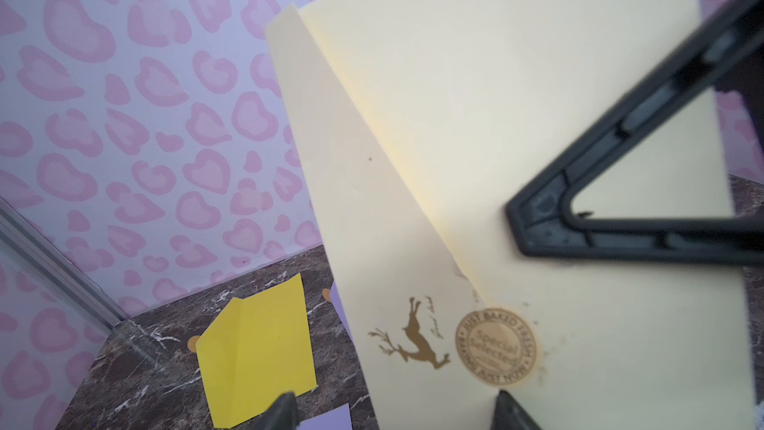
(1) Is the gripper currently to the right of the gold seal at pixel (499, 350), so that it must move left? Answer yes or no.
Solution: No
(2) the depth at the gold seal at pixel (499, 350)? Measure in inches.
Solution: Somewhere near 3.3 in.
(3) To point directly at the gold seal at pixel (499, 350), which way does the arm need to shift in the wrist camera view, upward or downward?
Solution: Up, in the camera frame.
